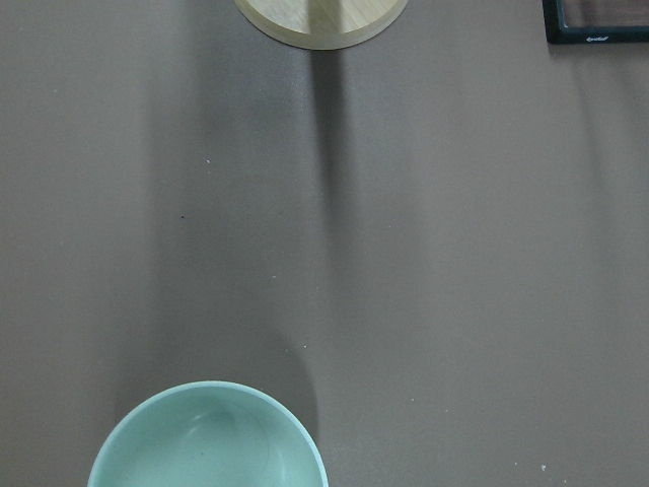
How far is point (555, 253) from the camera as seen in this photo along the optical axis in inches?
13.46

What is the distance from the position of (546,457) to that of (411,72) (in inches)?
11.53

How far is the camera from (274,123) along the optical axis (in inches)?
13.63

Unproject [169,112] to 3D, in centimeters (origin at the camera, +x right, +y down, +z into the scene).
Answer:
(-11.4, -9.5, 34.4)

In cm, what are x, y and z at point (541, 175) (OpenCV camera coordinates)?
(16.0, -5.0, 34.9)

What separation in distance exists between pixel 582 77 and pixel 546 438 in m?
0.269

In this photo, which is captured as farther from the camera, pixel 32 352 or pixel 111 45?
pixel 111 45

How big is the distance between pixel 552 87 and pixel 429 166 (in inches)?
4.53

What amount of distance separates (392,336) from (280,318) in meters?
0.080

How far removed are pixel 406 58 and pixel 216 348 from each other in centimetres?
25.5

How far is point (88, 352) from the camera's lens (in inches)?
12.68

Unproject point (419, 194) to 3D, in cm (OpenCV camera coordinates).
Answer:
(6.9, -3.5, 34.4)

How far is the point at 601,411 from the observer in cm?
33.0

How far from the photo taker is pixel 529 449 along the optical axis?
325 mm

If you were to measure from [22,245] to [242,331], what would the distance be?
0.166 m

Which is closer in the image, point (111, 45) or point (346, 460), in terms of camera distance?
point (346, 460)

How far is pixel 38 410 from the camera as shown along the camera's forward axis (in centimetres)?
31.6

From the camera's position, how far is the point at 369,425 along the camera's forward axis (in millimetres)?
323

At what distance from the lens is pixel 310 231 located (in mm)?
338

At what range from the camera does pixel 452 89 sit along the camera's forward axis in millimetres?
354
